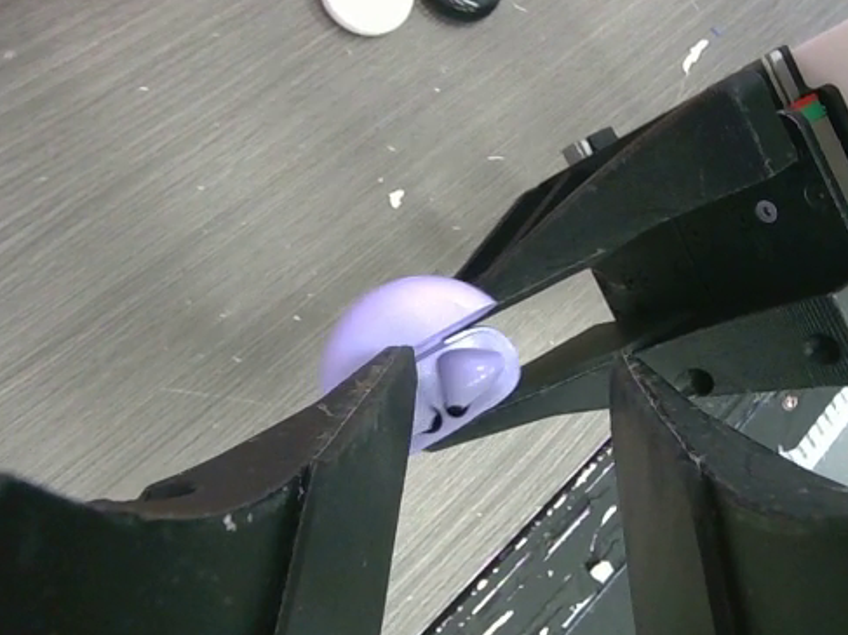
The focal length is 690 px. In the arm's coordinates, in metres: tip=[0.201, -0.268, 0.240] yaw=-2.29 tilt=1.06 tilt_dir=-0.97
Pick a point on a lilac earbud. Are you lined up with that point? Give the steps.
Lilac earbud: pixel (471, 367)
Spot straight below the gripper: (468, 362)
Gap right in the picture ~ 0.001 m
Gap up in the picture ~ -0.002 m
Picture right, in the arm's axes = (cos(yaw), sin(yaw)) = (cos(-2.29), sin(-2.29)) = (-0.659, -0.752)
Picture up, in the arm's axes = (-sin(yaw), cos(yaw)) = (0.752, -0.659)
Move = gap right * picture right + gap up * picture up = 0.001 * (-0.659, -0.752) + (-0.002) * (0.752, -0.659) = (-0.002, 0.001) m
New position = tip + move = (0.201, -0.268) + (-0.002, 0.001) = (0.199, -0.267) m
Length of the move = sqrt((-0.002)**2 + 0.001**2) = 0.002 m
Lined up (within 0.02 m)? 0.002 < 0.02, so yes
